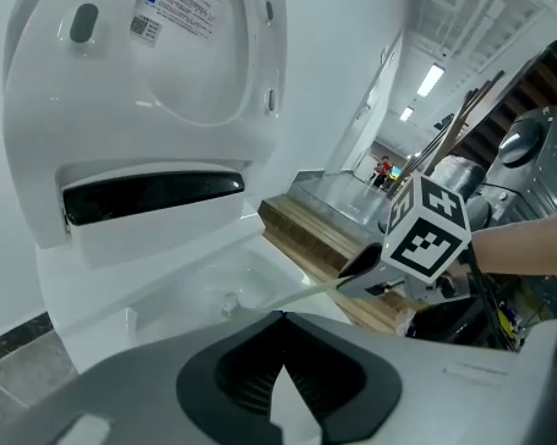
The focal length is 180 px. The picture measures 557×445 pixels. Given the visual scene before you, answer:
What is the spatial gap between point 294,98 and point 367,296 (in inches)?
32.82

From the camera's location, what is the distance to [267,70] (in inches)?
10.93

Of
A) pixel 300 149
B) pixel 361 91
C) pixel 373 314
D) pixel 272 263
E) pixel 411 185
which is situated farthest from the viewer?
pixel 361 91

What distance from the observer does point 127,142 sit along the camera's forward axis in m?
0.148

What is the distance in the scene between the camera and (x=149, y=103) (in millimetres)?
144

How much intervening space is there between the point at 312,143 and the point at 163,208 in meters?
1.238

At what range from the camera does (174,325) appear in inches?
12.29

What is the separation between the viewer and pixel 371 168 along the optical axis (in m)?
3.936

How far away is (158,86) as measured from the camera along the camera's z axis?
196 mm

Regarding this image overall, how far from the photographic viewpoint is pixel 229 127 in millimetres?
253

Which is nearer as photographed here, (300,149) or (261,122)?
(261,122)

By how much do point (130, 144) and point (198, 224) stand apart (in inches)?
6.12

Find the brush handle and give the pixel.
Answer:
[298,296]

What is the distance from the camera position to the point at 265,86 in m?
0.282

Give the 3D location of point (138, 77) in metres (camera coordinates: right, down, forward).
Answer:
(-0.131, -0.137, 0.124)

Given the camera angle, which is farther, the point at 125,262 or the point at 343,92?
the point at 343,92

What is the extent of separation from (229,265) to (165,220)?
0.213 metres

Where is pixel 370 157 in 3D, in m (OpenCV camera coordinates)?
(2.112, -1.523, 3.888)
